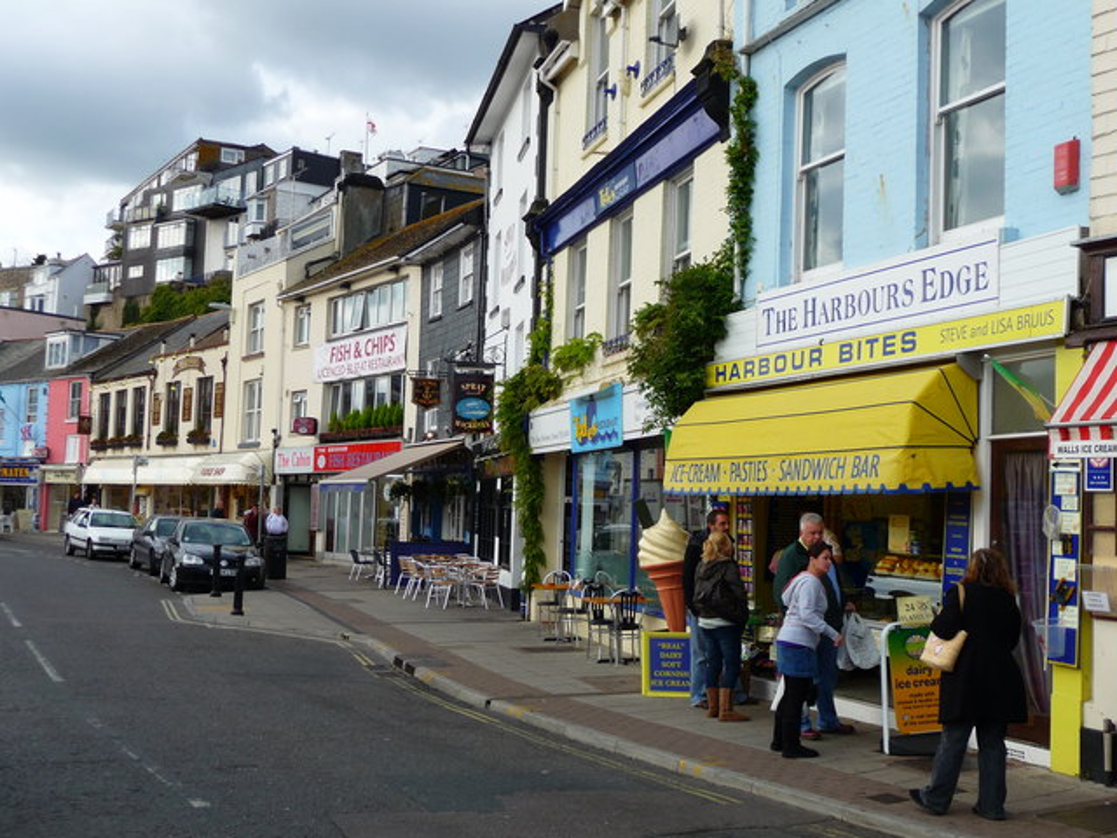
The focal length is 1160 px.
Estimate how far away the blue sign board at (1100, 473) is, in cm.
828.5
